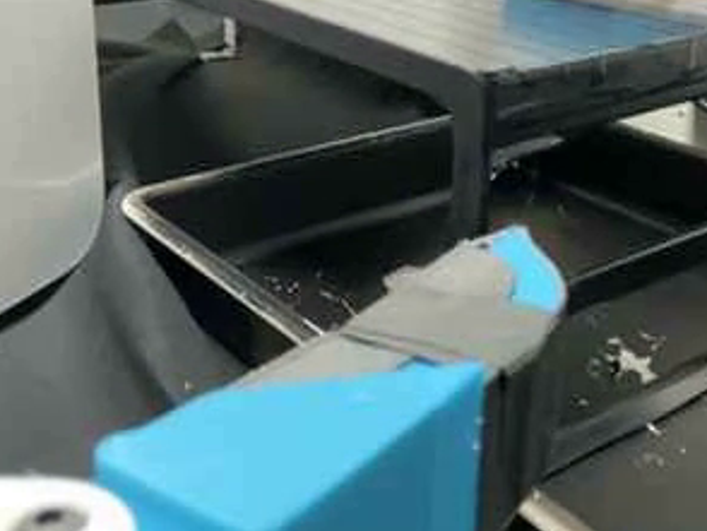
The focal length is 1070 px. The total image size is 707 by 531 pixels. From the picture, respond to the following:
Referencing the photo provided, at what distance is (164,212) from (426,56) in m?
0.228

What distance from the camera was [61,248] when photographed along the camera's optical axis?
1.579ft

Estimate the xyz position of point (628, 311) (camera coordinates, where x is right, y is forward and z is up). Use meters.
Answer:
(0.127, 0.500, -0.021)

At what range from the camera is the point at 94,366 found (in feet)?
1.386

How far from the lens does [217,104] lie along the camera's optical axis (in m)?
0.753

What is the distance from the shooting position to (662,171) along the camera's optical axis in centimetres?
58.1

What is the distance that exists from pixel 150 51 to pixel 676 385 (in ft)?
1.756

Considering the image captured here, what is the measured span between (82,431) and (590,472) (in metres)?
0.180

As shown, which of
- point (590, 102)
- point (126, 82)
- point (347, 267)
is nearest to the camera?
point (590, 102)

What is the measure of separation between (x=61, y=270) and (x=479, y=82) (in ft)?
0.839

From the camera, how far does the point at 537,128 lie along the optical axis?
316 millimetres

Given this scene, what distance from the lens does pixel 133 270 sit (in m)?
0.448

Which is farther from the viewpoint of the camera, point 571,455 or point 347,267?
point 347,267

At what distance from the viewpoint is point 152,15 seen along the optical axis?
3.084 feet

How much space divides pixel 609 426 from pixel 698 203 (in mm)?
201

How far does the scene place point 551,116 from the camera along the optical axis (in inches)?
12.53

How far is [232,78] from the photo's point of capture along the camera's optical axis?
2.638ft

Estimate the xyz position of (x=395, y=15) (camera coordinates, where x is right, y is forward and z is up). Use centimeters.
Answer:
(1.5, 36.6, 8.7)

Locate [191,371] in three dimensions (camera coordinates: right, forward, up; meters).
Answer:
(-0.059, 0.399, -0.038)

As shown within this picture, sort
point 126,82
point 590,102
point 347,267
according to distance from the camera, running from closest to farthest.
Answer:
point 590,102, point 347,267, point 126,82

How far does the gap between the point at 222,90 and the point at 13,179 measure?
13.67 inches

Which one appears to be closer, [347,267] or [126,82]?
[347,267]
